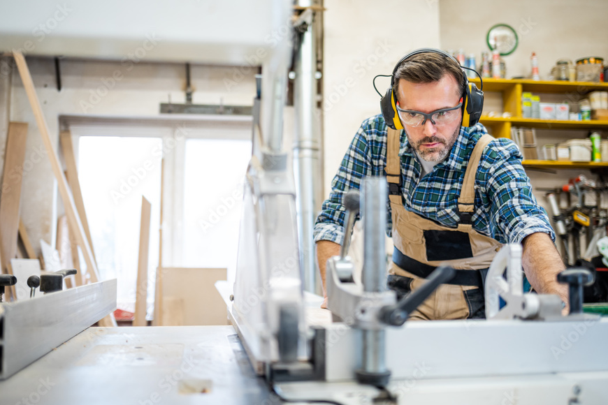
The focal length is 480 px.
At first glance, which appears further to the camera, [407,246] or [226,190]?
[226,190]

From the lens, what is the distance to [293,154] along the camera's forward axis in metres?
3.69

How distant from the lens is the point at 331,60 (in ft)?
12.2

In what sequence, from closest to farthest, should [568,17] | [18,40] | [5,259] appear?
[18,40], [5,259], [568,17]

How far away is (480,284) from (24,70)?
3.34 meters

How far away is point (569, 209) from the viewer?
3.85 m

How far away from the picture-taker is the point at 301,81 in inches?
145

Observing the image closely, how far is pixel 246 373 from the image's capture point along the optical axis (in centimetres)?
91

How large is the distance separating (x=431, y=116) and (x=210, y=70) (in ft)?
10.1

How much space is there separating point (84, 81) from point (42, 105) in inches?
15.2

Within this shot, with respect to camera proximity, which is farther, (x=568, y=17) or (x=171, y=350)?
(x=568, y=17)

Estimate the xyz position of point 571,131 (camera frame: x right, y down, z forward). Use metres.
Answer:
(2.27, -0.60, 4.09)

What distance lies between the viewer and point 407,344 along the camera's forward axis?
2.61 feet

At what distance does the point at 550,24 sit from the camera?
423cm

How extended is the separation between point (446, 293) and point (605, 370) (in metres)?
0.78

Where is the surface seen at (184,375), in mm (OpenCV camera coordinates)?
(-218, 314, 886)

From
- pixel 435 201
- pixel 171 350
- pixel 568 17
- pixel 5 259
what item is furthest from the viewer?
pixel 568 17

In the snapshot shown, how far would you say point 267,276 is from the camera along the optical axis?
80 cm

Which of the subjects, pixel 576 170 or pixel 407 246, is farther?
pixel 576 170

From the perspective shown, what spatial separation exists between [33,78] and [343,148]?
8.62 feet

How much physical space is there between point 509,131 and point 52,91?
145 inches

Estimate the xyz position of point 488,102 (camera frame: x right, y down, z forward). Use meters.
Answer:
(1.54, -0.83, 4.02)

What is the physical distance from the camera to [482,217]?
161 cm
